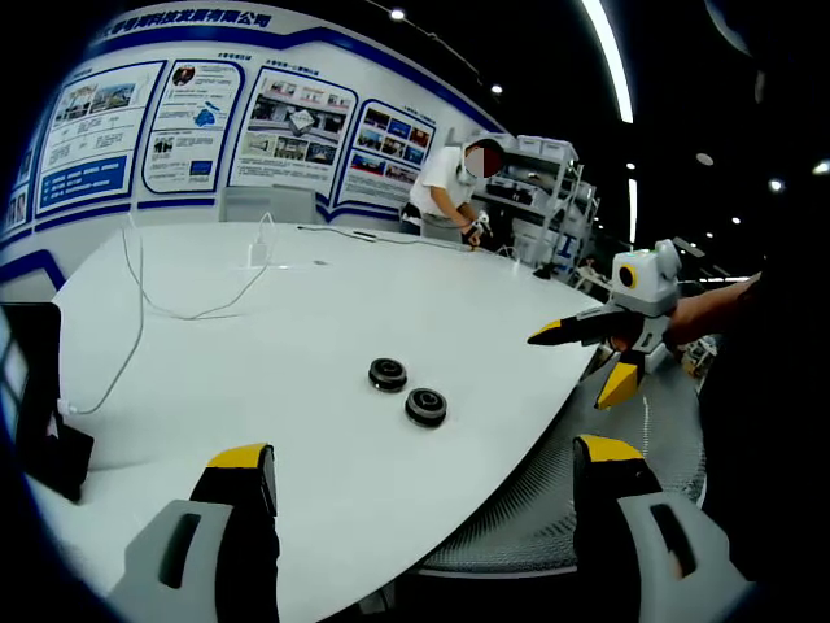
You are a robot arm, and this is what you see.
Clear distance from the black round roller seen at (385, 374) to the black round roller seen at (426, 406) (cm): 2.1 cm
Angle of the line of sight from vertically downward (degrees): 68 deg
